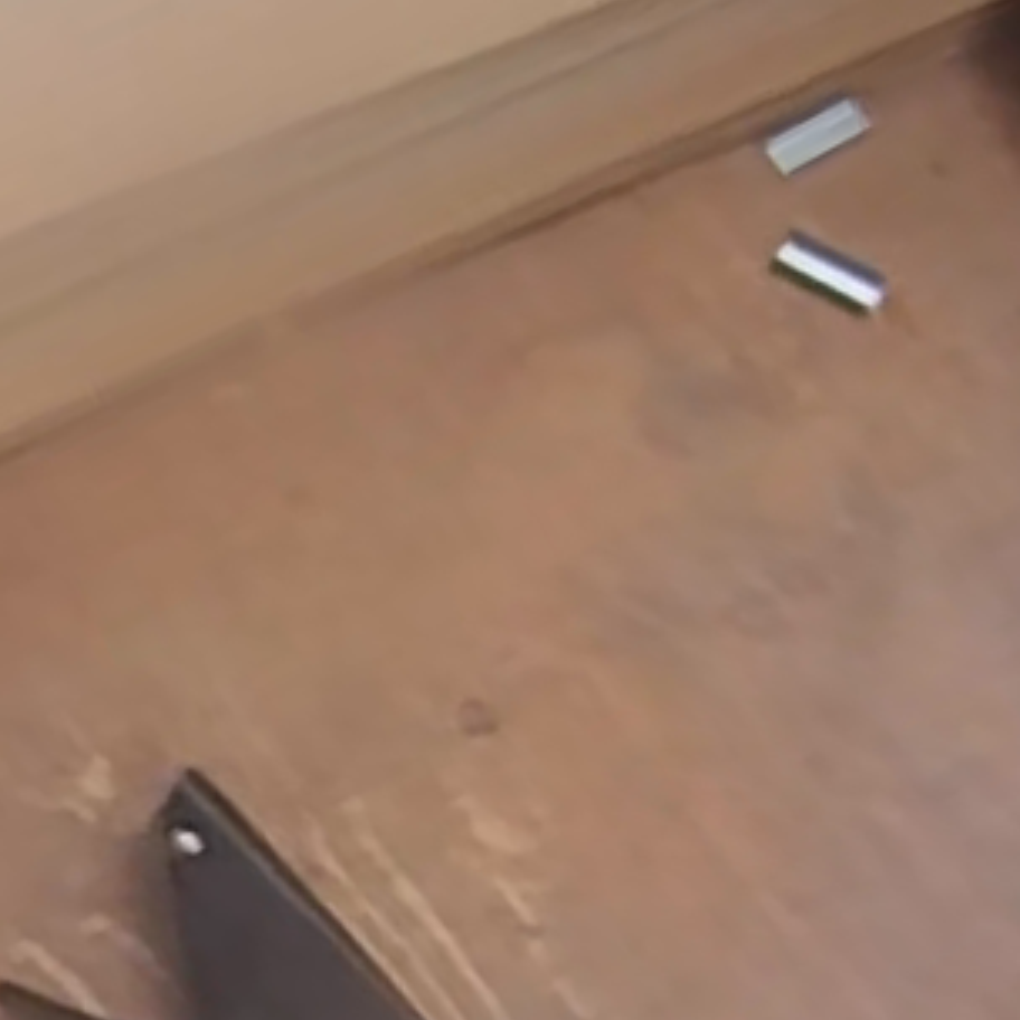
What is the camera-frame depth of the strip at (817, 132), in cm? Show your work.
Edges: (770, 163), (864, 111)
Actual size parallel to the image plane ≈ 3.4 cm
Size in pixels = √((864 - 770)² + (163 - 111)²) = 107 px
Focal length ≈ 2070 px
Distance from the camera = focal length × actual size / size in pixels = 2070 × 3.4 / 107 = 65.8 cm
